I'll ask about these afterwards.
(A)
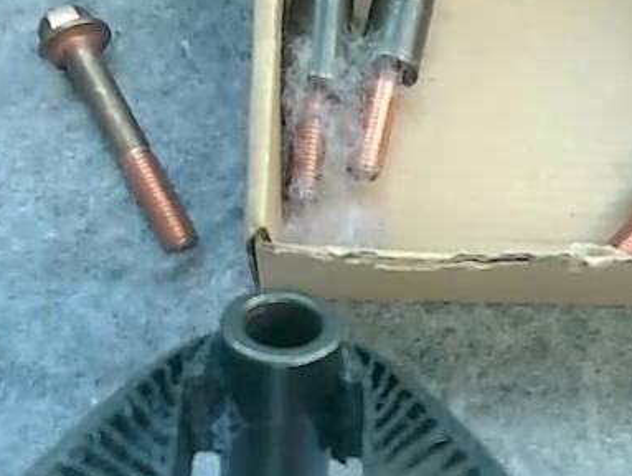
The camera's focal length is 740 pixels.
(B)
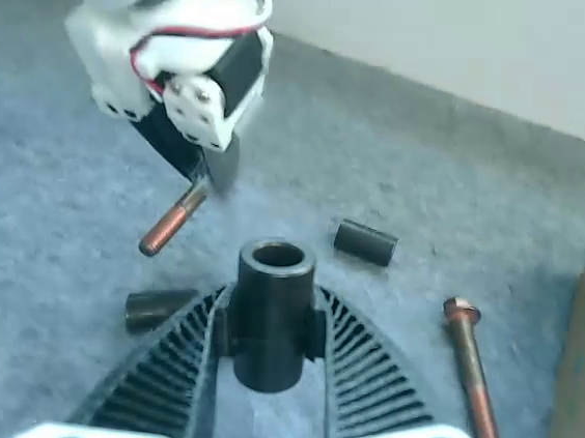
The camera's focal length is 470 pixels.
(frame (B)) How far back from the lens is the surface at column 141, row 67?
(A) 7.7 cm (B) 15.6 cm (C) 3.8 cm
B
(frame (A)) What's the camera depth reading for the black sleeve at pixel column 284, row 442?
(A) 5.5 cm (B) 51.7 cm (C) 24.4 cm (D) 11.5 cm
D
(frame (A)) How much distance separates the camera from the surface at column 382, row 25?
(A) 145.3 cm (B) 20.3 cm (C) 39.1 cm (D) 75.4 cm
B
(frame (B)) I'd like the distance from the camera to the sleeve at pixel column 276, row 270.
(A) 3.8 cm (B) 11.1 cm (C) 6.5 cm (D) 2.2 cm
B
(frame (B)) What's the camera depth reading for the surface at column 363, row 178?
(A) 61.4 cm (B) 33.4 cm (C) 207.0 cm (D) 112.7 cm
B
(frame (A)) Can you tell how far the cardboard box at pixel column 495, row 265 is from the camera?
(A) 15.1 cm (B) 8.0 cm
A
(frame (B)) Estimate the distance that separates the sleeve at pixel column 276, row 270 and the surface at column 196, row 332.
2.3 cm
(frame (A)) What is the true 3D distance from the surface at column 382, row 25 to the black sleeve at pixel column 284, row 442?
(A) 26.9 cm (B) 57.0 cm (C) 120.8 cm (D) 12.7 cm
D
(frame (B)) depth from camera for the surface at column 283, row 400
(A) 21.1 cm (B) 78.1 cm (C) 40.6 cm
A
